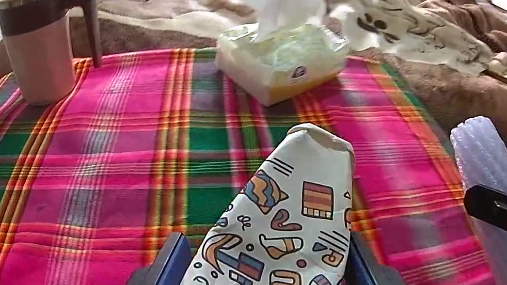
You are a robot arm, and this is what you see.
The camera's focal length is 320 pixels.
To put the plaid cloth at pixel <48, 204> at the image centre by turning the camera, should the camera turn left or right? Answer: left
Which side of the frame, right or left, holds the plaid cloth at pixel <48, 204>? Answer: left
